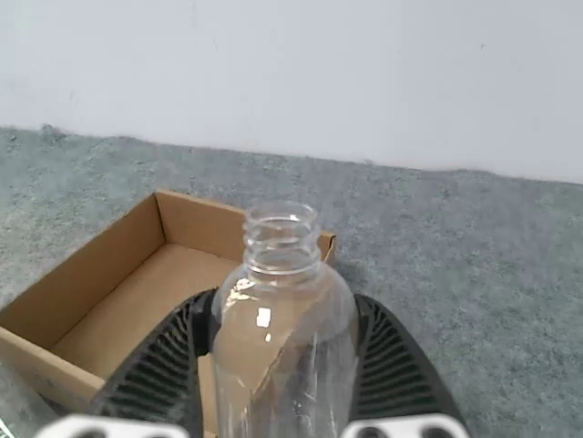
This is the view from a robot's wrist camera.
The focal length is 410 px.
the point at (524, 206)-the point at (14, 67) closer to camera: The point at (524, 206)
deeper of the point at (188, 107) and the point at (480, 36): The point at (188, 107)
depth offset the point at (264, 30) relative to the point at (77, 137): -5 inches
